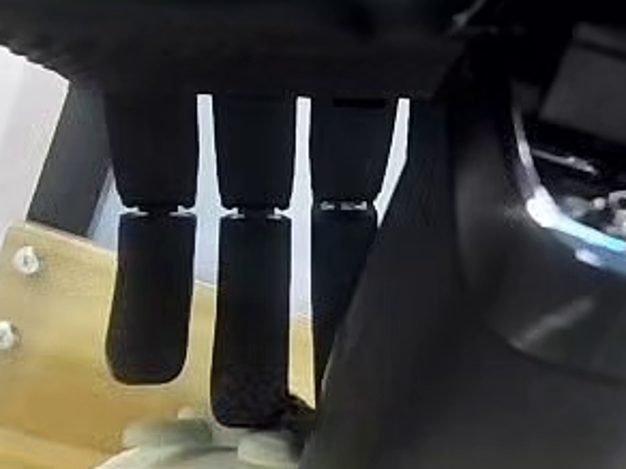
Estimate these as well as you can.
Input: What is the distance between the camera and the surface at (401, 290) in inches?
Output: 2.5 inches
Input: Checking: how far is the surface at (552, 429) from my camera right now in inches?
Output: 2.4 inches
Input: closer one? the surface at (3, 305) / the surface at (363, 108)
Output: The surface at (363, 108)
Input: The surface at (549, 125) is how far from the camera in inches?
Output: 2.4 inches
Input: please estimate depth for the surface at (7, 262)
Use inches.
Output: 10.1 inches
